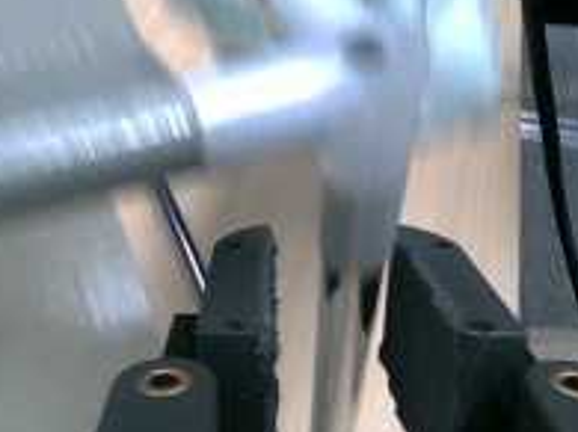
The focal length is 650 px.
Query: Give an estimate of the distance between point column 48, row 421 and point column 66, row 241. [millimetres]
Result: 97
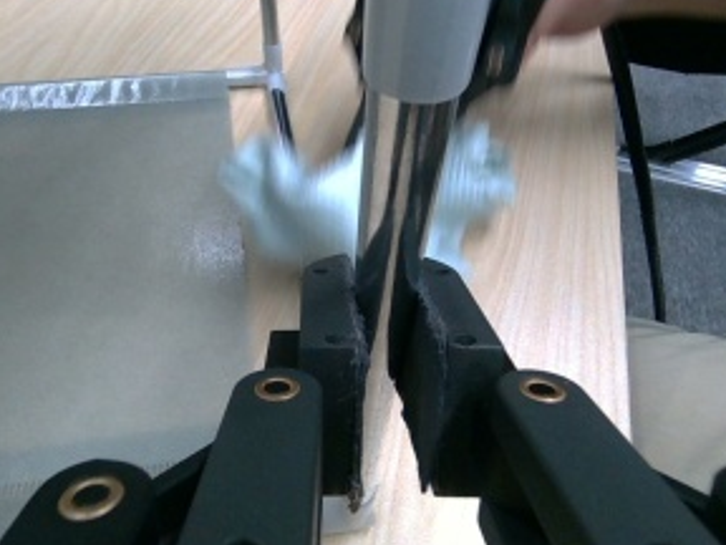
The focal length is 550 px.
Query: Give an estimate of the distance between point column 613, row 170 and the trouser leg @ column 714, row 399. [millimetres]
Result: 136
